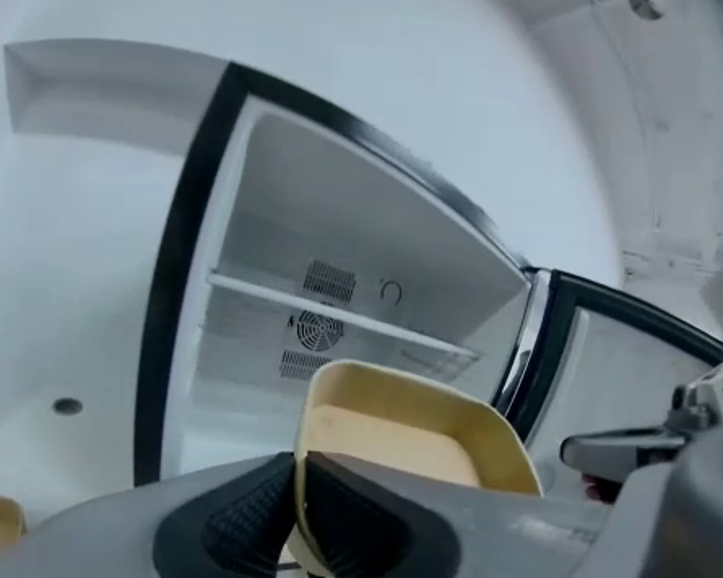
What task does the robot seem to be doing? It seems to be putting a container into an open fridge or freezer, or taking it out.
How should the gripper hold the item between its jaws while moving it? It should grip the rim firmly without crushing it and keep the item from tipping or hitting the shelf.
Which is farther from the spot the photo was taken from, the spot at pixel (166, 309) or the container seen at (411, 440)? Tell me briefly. The container seen at (411, 440), I'd say.
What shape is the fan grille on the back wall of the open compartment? The fan grille is round.
